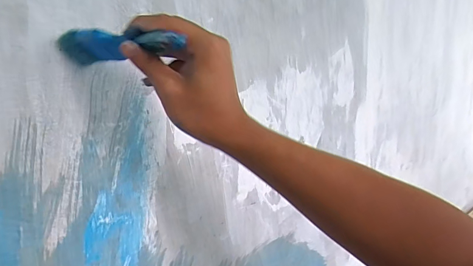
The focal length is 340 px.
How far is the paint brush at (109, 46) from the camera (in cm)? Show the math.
Edge pixels: (59, 48), (186, 42)
Actual size across the line of sight ≈ 12.5 cm
Size in the image = √((186 − 59)² + (48 − 42)²) = 127 px
Depth = focal length × actual size ÷ size in the image = 340 × 12.5 ÷ 127 = 33.5 cm
